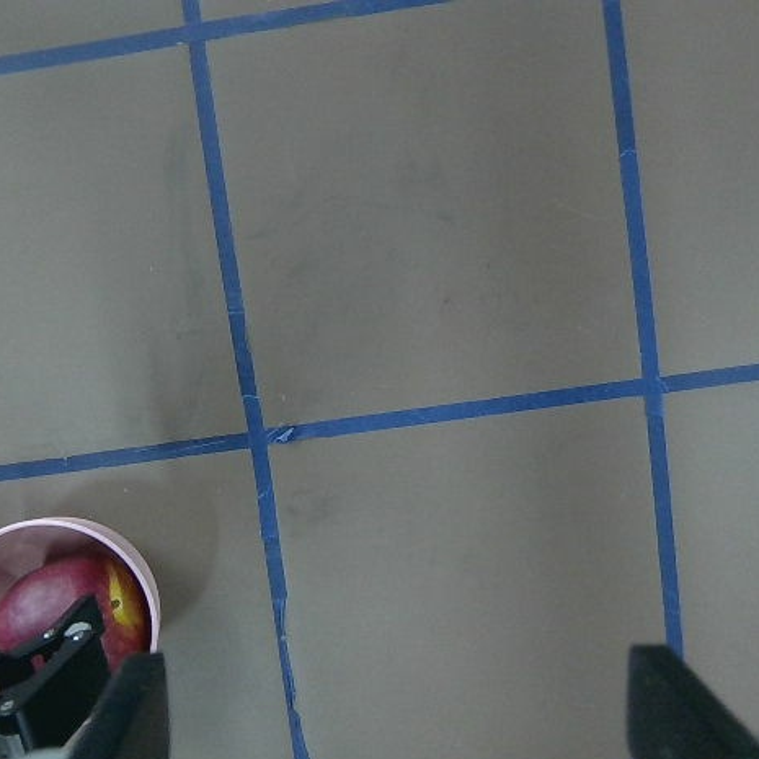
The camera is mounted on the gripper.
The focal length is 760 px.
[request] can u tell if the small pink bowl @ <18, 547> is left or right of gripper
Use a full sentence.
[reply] Measured against the claw, the small pink bowl @ <18, 547> lies left.
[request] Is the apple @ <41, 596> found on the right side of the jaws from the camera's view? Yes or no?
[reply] No.
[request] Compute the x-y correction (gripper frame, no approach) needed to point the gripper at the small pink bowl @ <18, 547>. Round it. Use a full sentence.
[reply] The in-plane displacement from the gripper axis to the small pink bowl @ <18, 547> amounts to 20 centimeters left and 6 centimeters down.
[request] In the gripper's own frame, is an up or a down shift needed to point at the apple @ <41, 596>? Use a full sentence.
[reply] For pointing at the apple @ <41, 596>, the required vertical shift in the gripper frame is down.
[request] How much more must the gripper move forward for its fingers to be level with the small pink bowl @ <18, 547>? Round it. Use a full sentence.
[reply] The along-axis distance from the fingertips to the small pink bowl @ <18, 547> works out to 28 centimeters.
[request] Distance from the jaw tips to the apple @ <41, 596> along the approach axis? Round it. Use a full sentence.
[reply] Moving straight along its axis, the tool tip reaches the level of the apple @ <41, 596> after 24 centimeters.
